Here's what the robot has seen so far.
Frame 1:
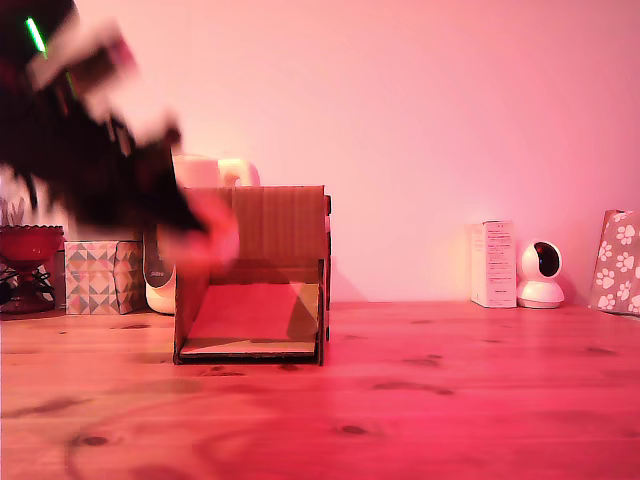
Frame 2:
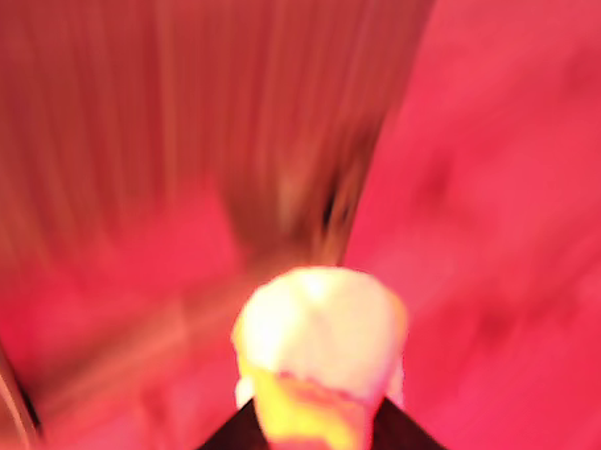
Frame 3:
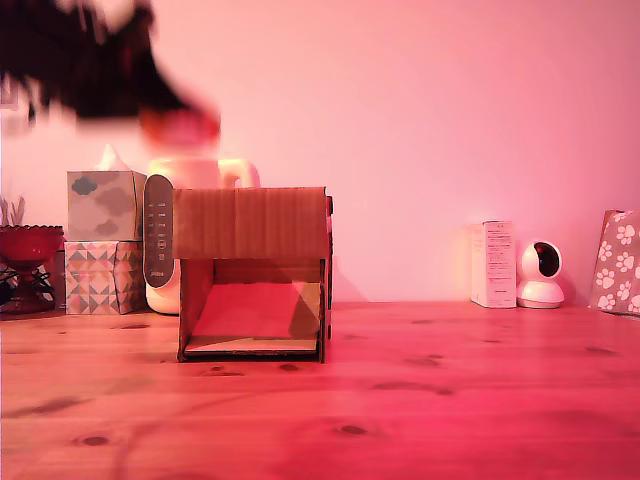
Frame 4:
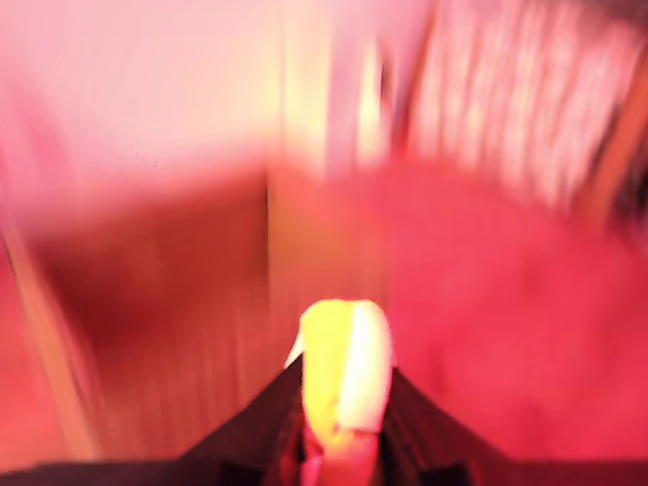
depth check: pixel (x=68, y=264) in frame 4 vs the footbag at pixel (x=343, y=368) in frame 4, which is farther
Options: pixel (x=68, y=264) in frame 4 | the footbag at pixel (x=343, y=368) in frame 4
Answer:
pixel (x=68, y=264) in frame 4
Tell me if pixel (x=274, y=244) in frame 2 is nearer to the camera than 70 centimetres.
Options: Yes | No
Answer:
Yes
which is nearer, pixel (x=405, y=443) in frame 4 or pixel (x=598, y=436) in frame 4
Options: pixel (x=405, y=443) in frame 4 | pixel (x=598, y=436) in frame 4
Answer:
pixel (x=405, y=443) in frame 4
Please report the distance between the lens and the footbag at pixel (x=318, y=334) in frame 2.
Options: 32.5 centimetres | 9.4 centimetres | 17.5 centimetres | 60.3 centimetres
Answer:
9.4 centimetres
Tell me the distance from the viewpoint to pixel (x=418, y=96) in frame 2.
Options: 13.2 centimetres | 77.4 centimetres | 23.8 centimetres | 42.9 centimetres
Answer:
42.9 centimetres
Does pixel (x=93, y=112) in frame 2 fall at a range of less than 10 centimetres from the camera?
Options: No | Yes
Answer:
No
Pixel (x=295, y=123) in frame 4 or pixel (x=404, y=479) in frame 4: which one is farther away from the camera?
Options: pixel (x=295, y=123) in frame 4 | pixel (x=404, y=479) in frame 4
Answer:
pixel (x=295, y=123) in frame 4
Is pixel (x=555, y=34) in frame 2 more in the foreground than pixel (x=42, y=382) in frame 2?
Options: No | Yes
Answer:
No
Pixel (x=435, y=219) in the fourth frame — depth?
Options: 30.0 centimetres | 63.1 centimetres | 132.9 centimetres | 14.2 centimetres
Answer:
63.1 centimetres
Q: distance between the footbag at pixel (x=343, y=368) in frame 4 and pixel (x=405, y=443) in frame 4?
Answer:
1.5 centimetres
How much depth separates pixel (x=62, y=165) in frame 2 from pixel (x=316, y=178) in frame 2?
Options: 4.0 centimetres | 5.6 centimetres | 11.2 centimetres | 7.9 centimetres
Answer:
11.2 centimetres
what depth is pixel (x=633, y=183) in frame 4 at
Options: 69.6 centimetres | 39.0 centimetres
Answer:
69.6 centimetres
